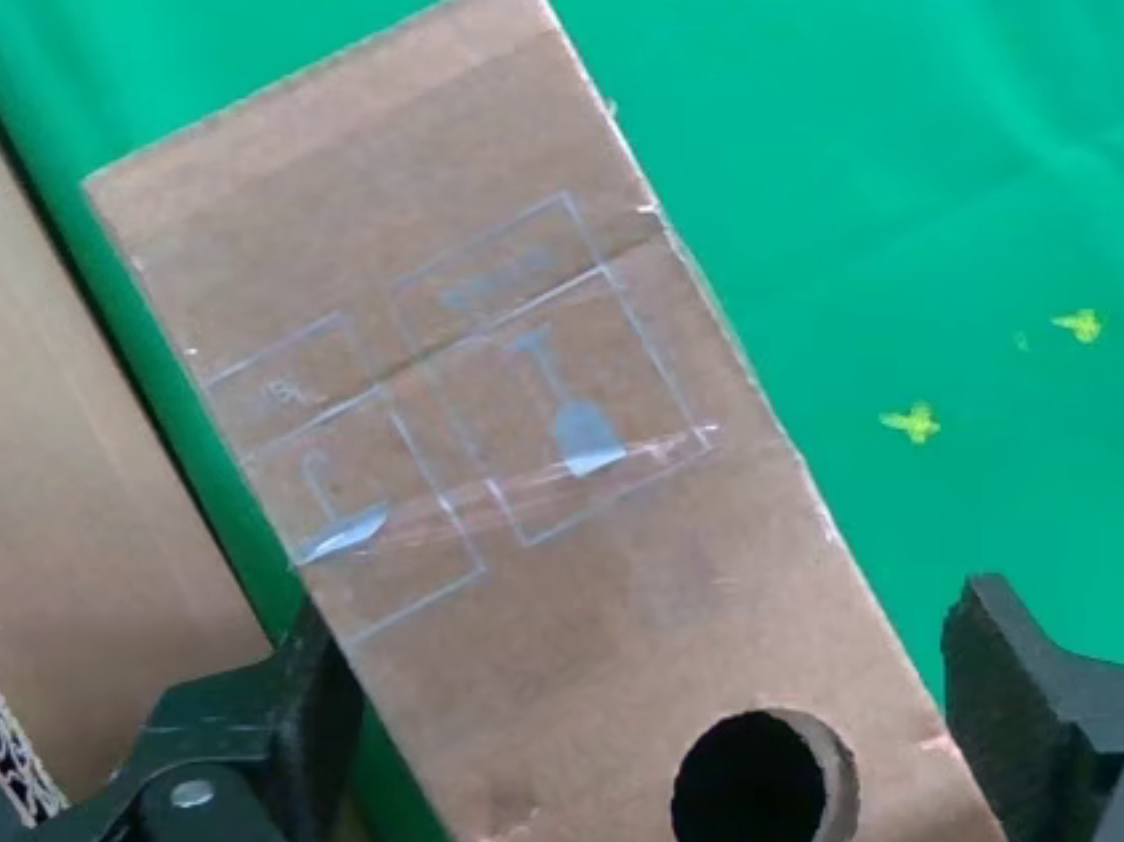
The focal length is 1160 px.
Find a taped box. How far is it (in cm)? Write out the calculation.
Location: (400, 246)
Opposite edges: (389, 727), (815, 490)
Apparent size = √((815 - 389)² + (727 - 490)²) = 487 px
True size ≈ 5.2 cm
Depth = focal length × true size / apparent size = 1160 × 5.2 / 487 = 12.4 cm
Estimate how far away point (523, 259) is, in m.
0.12
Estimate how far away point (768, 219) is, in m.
0.37
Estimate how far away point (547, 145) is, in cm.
12.3
